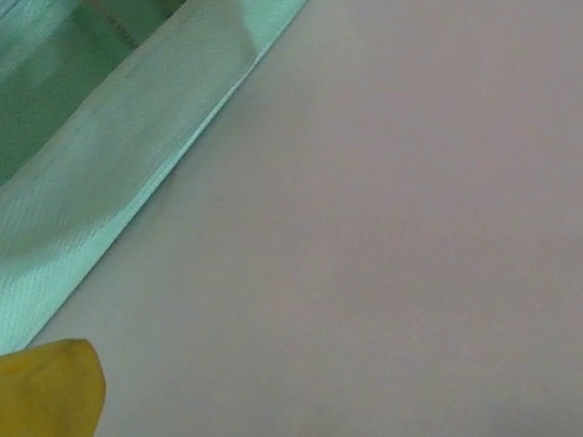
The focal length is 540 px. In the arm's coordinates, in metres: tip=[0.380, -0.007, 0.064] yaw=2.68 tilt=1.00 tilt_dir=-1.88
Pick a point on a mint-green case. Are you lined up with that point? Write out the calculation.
Mint-green case: at (56, 126)
Going straight down, the gripper lands at: (412, 403)
Offset right in the image ~ -0.086 m
Offset up in the image ~ 0.065 m
Image right, in the arm's axes = (cos(yaw), sin(yaw)) = (cos(2.68), sin(2.68)) = (-0.895, 0.445)
Image up, in the arm's axes = (-sin(yaw), cos(yaw)) = (-0.445, -0.895)
Move = offset right * image right + offset up * image up = -0.086 * (-0.895, 0.445) + 0.065 * (-0.445, -0.895) = (0.048, -0.096) m
Goal = tip + move = (0.380, -0.007) + (0.048, -0.096) = (0.428, -0.103) m
Length of the move = sqrt(0.048**2 + (-0.096)**2) = 0.107 m
Lined up (within 0.02 m)? 0.107 >= 0.02, so no
